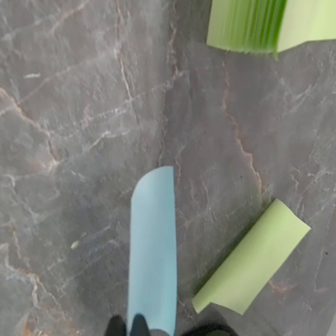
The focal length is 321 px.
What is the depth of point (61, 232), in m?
0.131
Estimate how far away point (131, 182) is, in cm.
13.8
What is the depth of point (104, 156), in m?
0.126
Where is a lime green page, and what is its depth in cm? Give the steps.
Location: (252, 257)
Opposite edges: (218, 304), (294, 214)
Apparent span = sqrt((294 - 218)**2 + (304 - 214)**2) = 118 px
True span ~ 7.1 cm
Distance = focal length * true span / apparent span = 321 * 7.1 / 118 = 19.3 cm
